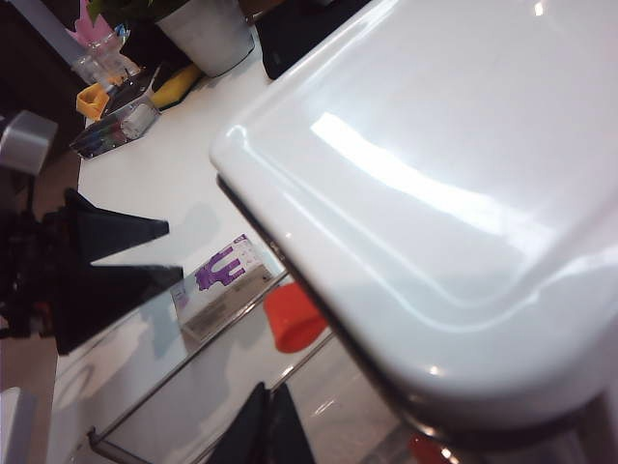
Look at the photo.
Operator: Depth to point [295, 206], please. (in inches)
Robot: 3.9
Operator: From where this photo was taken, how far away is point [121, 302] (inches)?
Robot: 11.4
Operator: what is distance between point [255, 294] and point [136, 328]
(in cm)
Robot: 14.2
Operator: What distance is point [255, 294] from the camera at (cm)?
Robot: 32.9
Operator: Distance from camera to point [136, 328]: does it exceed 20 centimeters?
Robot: Yes
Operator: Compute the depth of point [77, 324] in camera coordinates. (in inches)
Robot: 10.9
